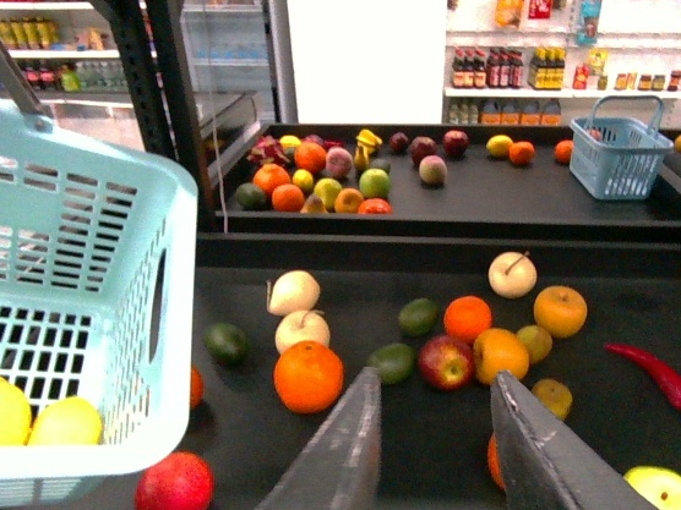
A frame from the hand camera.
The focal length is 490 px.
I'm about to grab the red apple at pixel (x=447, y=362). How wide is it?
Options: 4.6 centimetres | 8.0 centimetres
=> 8.0 centimetres
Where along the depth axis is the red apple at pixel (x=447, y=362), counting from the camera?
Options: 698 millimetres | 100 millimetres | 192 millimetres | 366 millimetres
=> 698 millimetres
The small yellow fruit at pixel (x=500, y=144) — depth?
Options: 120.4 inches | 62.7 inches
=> 62.7 inches
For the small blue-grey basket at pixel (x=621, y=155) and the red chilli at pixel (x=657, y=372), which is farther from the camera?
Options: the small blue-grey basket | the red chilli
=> the small blue-grey basket
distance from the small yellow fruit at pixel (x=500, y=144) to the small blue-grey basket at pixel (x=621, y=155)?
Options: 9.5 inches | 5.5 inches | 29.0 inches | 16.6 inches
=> 16.6 inches
